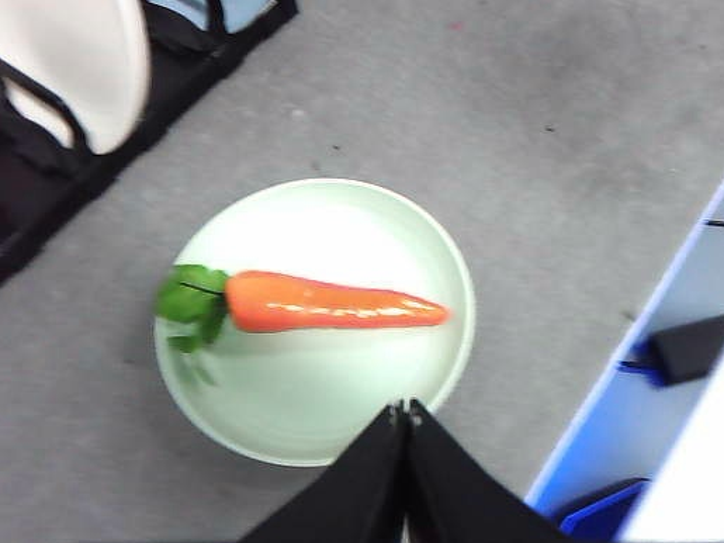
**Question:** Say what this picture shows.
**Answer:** An orange carrot with a green top lies on a pale round plate on a gray surface, with a black rack and a blue and white object nearby.

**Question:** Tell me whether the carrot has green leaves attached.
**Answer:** Yes, the carrot has green leaves at its thicker end.

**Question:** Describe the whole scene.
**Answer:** A pale round plate holding a shiny orange carrot with green leaves sits on a gray surface. A black rack holding a whitish dish and something light blue is at the upper left, and a blue and white object with dark items inside is at the right. Dark gripper fingers reach in from the bottom edge.

**Question:** Could you estimate how far the cream plate located at (x=65, y=37) is from the camera in centimetres? Just the number.
**Answer:** 47

